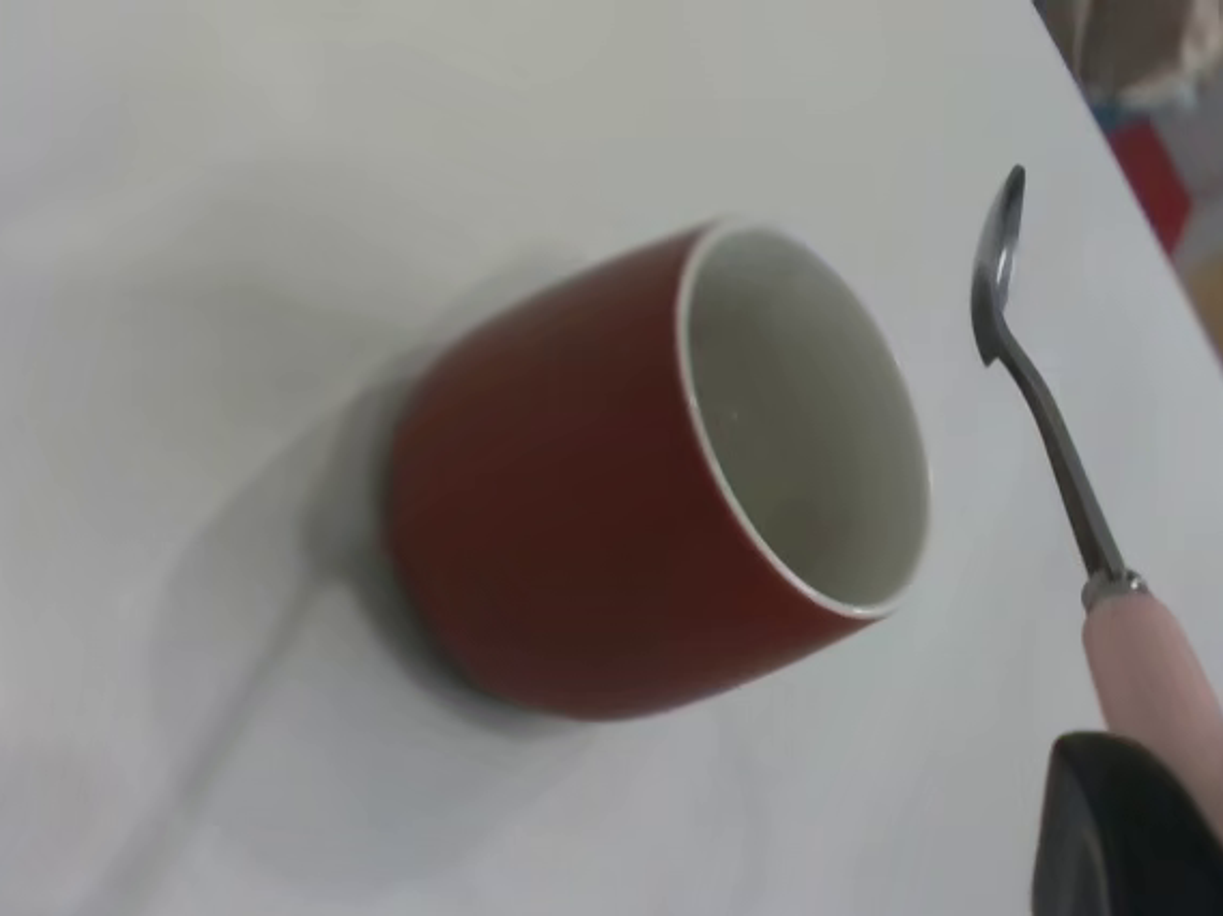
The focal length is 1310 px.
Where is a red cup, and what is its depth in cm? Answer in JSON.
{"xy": [624, 517], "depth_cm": 23.3}
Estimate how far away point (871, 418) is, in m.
0.289
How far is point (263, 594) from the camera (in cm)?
25.2
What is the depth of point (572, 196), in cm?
35.9
